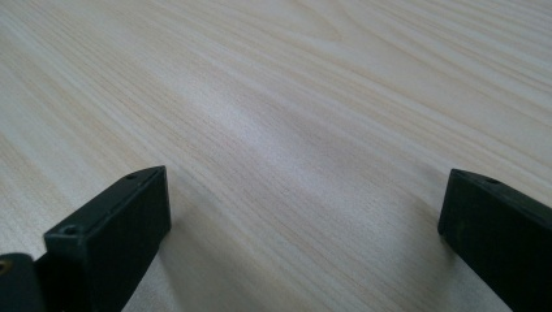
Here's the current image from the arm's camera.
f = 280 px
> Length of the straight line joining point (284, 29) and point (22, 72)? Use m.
0.125 metres
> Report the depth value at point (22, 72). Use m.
0.130 metres
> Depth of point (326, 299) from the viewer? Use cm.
8.6 centimetres
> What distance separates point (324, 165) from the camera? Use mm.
107 millimetres
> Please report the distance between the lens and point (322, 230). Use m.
0.096 metres
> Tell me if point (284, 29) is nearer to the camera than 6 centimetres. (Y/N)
N
